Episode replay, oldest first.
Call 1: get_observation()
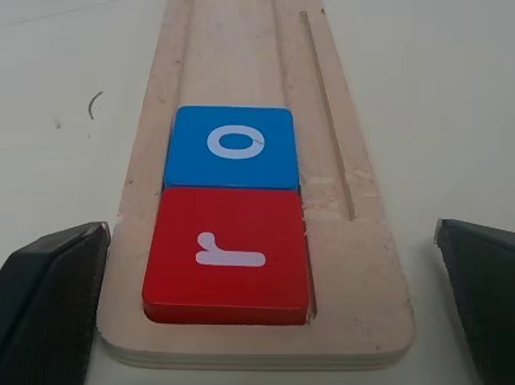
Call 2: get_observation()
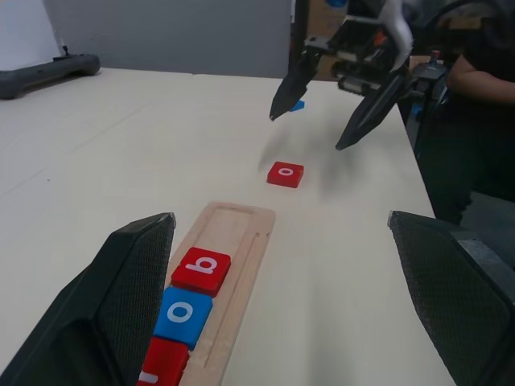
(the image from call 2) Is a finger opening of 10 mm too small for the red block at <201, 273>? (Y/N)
Y
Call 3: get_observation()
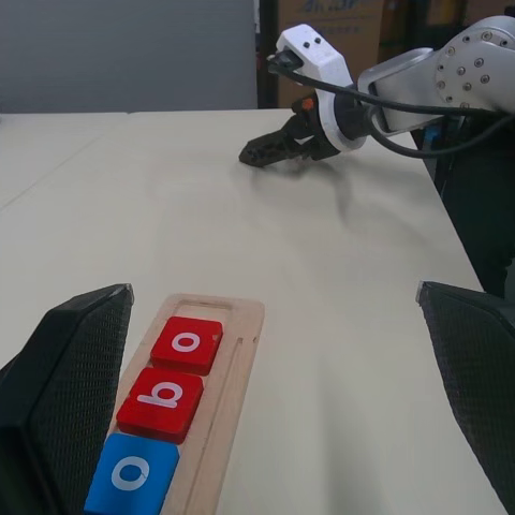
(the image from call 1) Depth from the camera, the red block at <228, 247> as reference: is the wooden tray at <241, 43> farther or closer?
Farther
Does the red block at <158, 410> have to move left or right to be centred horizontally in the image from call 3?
Right
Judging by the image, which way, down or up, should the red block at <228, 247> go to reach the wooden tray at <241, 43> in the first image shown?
Up
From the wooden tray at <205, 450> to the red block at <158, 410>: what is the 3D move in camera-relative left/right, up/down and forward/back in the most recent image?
Left: 21 mm; up: 13 mm; forward: 10 mm
